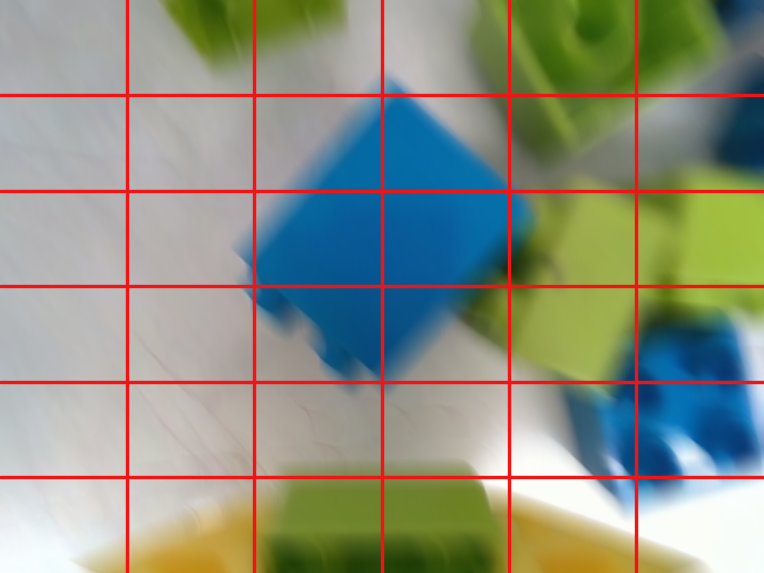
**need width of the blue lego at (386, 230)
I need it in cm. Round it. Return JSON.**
{"result_cm": 4}

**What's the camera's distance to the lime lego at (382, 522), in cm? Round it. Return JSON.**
{"result_cm": 7}

